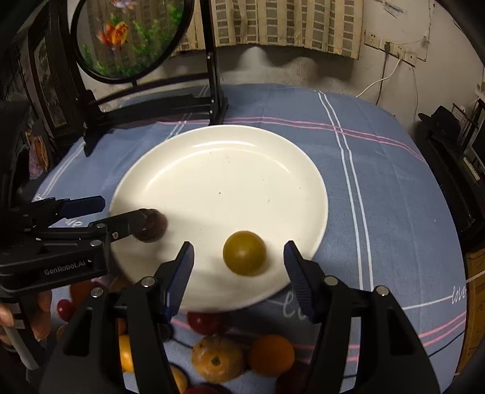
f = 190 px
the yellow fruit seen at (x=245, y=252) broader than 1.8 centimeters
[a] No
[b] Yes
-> [b]
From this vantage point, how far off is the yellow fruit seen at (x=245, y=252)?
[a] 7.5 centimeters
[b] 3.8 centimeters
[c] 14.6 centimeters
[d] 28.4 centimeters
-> [c]
